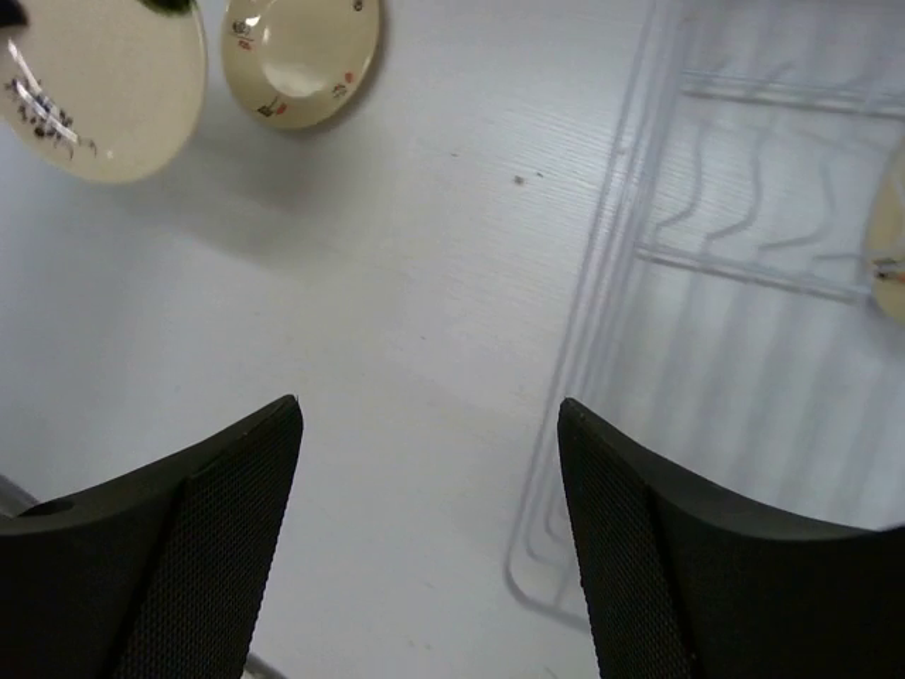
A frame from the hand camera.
Sideways direction to move the gripper away from the cream plate at (105, 77)?
right

Would moving the gripper ahead by 0.5 meters leave its fingertips short of the tan plate at (297, 55)?
No

For the tan plate at (297, 55) to reach the location of the dish rack at (730, 340), what distances along the camera's left/right, up/down and forward/back are needed? Measure in meters. Count right and down and forward as positive.
(0.312, 0.239, -0.096)

